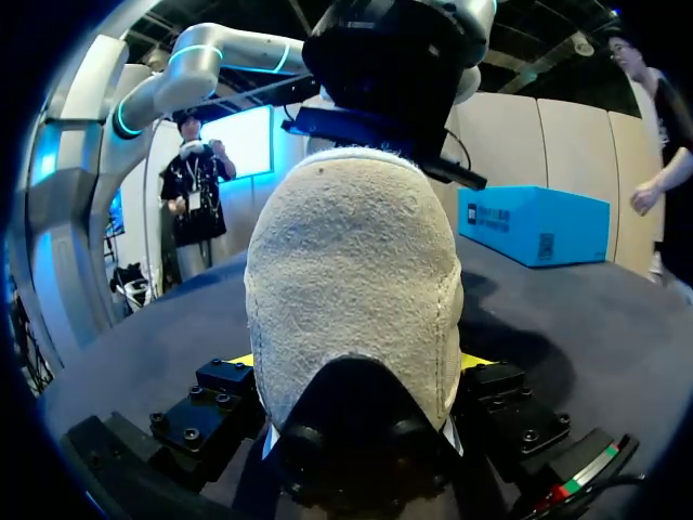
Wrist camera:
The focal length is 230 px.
the surface at 235,204 vs the surface at 543,342 farther - the surface at 235,204
the surface at 245,238 camera range - 193 cm
deeper of the surface at 404,226 and the surface at 509,226 - the surface at 509,226
estimated depth of the surface at 256,187 - 180 cm
depth of the surface at 473,319 - 20 cm
